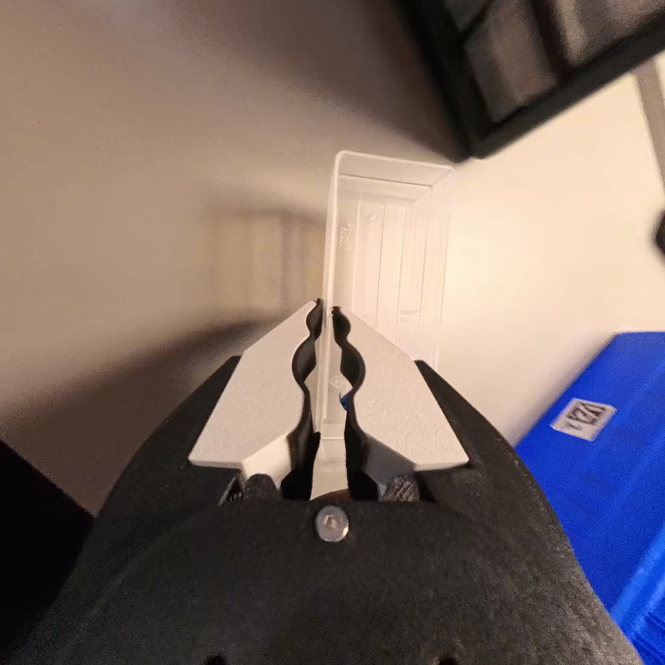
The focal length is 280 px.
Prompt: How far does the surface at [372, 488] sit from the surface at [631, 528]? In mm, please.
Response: Approx. 154 mm

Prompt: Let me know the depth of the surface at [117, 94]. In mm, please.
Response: Approx. 140 mm

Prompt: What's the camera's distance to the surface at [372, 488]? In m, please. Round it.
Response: Approx. 0.19 m

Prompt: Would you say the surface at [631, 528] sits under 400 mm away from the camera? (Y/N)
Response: Y

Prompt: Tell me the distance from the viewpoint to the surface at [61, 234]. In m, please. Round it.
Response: Approx. 0.14 m

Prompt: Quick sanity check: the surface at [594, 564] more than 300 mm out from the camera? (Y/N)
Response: N

